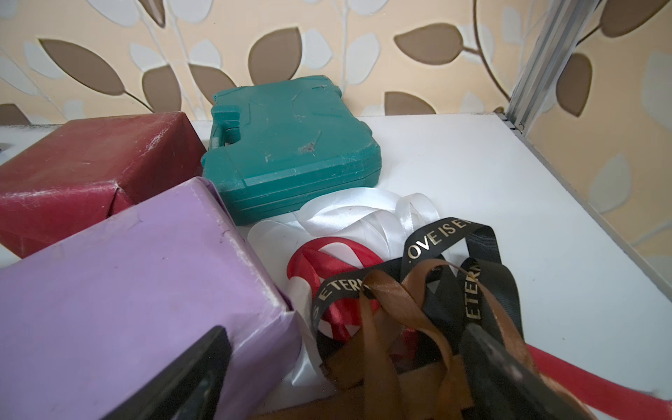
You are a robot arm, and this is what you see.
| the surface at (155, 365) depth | 9.8 cm. |
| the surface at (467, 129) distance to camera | 38.2 cm. |
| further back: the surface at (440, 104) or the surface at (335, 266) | The surface at (440, 104). |
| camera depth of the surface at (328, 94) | 35.0 cm. |
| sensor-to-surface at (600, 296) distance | 19.0 cm. |
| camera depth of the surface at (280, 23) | 36.5 cm. |
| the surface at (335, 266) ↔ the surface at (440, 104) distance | 37.7 cm. |
